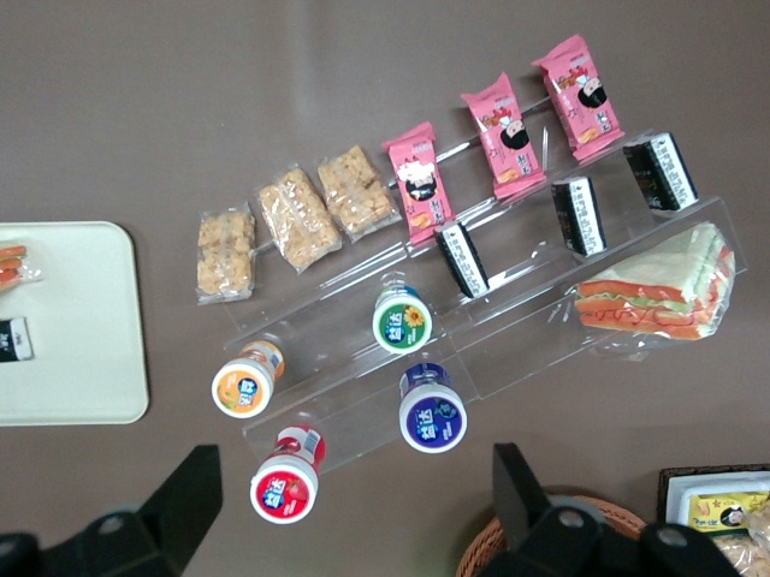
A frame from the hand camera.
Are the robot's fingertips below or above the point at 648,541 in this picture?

above

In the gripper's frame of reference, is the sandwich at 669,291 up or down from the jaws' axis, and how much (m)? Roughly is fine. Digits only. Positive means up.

0.03

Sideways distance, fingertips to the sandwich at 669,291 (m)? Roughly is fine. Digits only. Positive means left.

-0.22

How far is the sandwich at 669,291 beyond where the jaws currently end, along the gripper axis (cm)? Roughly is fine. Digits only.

20

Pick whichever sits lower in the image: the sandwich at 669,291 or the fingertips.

the fingertips

